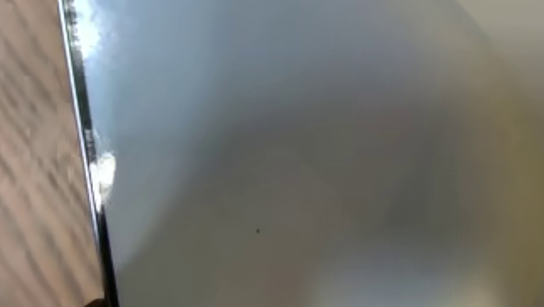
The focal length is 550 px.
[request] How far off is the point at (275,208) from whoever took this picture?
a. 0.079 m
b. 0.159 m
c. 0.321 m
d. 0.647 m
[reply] a
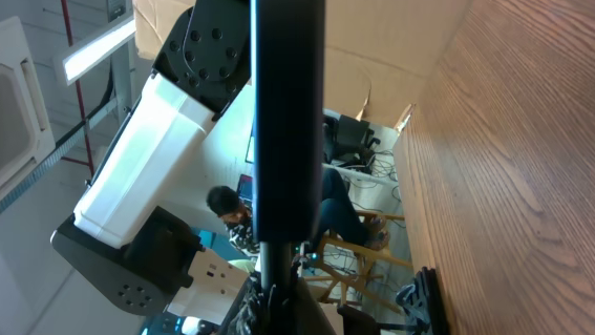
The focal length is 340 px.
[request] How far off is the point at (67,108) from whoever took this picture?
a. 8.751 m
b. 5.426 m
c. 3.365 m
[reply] c
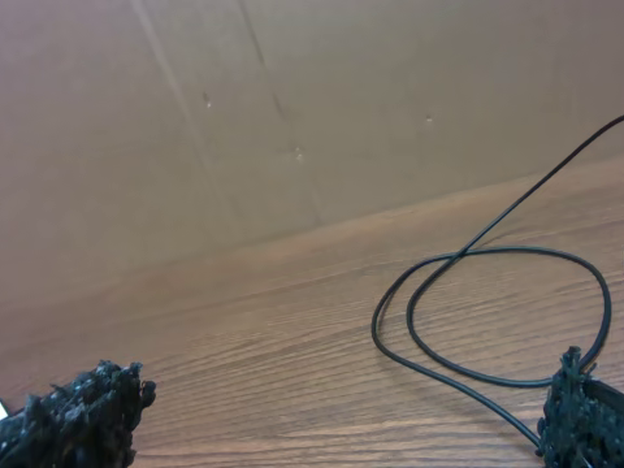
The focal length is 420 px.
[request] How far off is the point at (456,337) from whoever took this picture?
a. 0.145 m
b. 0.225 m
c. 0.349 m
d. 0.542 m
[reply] c
